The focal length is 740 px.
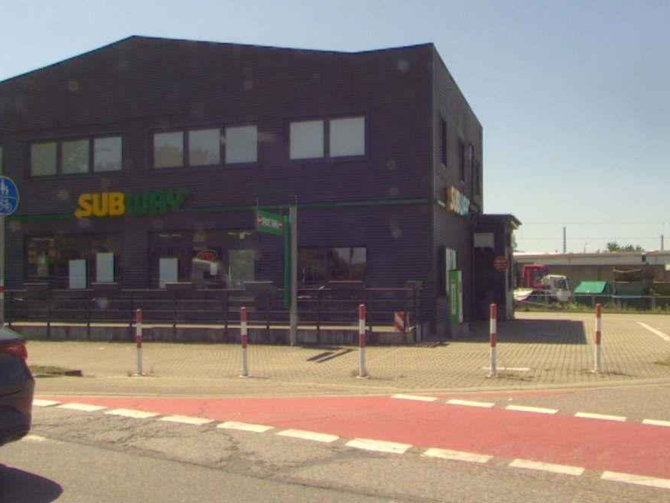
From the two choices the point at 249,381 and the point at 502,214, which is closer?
the point at 249,381

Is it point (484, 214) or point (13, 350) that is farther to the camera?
point (484, 214)

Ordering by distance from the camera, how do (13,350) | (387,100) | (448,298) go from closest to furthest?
1. (13,350)
2. (387,100)
3. (448,298)

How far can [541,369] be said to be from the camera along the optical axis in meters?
12.0

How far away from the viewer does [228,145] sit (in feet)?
70.1

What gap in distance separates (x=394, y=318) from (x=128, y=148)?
34.9 feet

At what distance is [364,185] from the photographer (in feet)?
65.3

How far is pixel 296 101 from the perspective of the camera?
20.6m

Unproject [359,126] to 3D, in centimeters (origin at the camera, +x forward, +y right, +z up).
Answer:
(2012, 69, 324)

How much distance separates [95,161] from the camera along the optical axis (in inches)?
897

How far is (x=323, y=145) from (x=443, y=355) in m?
8.16

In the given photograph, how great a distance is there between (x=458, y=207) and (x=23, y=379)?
1824 cm

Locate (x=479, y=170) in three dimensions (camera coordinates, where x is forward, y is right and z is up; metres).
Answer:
(28.47, 5.53, 2.99)

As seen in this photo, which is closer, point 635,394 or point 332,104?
point 635,394

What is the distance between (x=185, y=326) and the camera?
18906 mm

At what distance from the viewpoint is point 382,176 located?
64.8 ft

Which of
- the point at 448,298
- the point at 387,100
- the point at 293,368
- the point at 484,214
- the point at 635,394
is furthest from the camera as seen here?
the point at 484,214

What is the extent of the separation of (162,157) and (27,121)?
197 inches

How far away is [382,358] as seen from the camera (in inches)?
542

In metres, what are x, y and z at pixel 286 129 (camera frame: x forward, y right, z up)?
(20.74, -1.34, 3.27)

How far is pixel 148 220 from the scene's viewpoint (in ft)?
72.4

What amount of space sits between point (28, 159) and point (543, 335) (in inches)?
649

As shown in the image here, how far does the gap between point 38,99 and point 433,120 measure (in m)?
12.6
